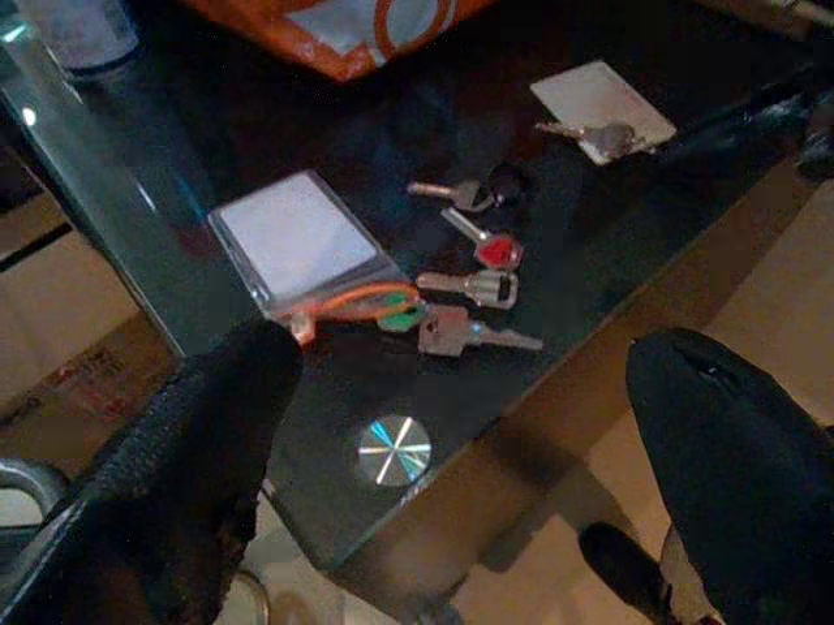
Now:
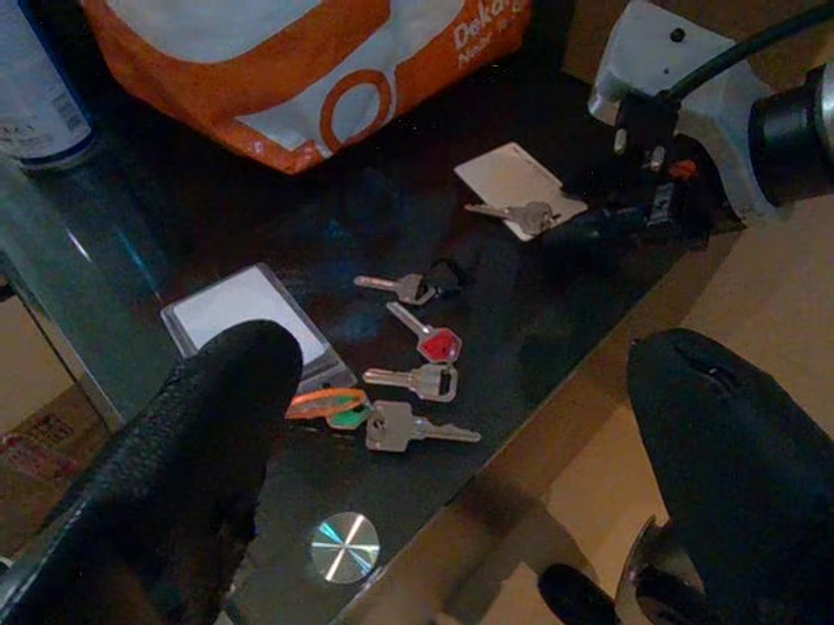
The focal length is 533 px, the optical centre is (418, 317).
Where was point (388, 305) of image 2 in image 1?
[443, 212]
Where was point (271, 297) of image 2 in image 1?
[320, 202]
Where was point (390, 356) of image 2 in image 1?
[445, 261]
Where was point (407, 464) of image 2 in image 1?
[461, 371]
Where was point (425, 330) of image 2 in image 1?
[483, 236]
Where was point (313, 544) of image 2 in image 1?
[361, 451]
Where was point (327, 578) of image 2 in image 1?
[376, 481]
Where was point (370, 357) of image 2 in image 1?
[424, 261]
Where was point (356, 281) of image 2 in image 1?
[409, 189]
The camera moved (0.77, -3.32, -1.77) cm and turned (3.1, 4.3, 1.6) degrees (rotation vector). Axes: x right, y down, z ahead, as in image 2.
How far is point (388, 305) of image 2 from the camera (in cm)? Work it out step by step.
Same point in image 1: (443, 212)
Lens distortion: small
With the camera's turn undone = (443, 212) rotated by (-3.1, -4.3, -1.6) degrees = (400, 242)
Shift in y = 242 - 305 = -63 px
Pixels from centre = 242 - 317 = -75 px
Depth = (focal length · move down - pixels from centre · move ahead) / shift = (533 · (-3.32) - (-75) · (-1.77)) / (-63) = (-1769.56 - 132.75) / (-63) = -1902.31 / (-63) = 30.2 cm
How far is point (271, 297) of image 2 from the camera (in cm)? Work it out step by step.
Same point in image 1: (320, 202)
Lens distortion: small
With the camera's turn undone = (320, 202) rotated by (-3.1, -4.3, -1.6) degrees = (276, 234)
Shift in y = 234 - 297 = -63 px
Pixels from centre = 234 - 317 = -83 px
Depth = (focal length · move down - pixels from centre · move ahead) / shift = (533 · (-3.32) - (-83) · (-1.77)) / (-63) = (-1769.56 - 146.91) / (-63) = -1916.47 / (-63) = 30.4 cm
